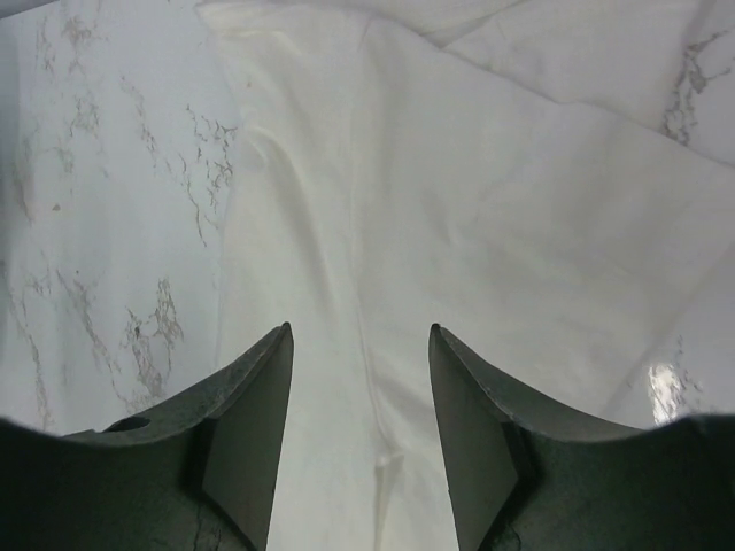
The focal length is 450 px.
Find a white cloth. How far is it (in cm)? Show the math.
Location: (415, 192)
Edge pixels: (225, 276), (702, 276)
Span in the image = 702 - 225 = 477 px
Real span ≈ 25.8 cm
Depth = focal length · real span / span in the image = 450 · 25.8 / 477 = 24.3 cm
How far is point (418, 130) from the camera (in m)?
0.231
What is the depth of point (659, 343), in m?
0.187
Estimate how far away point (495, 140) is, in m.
0.214
